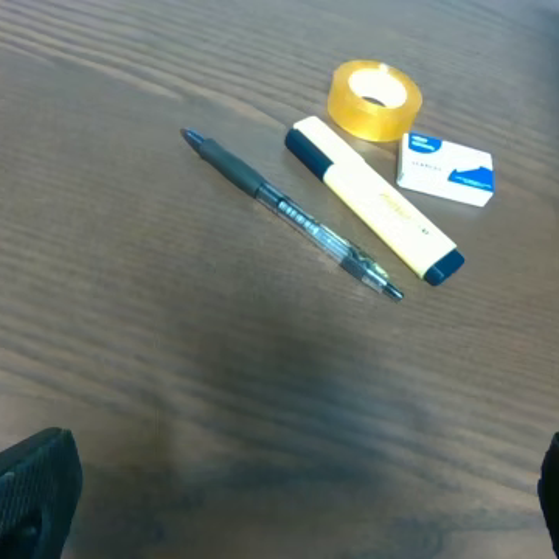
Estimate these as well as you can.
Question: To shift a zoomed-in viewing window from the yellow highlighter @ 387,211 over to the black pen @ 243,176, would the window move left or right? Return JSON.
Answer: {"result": "left"}

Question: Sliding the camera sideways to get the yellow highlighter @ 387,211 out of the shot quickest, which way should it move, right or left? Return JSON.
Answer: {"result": "left"}

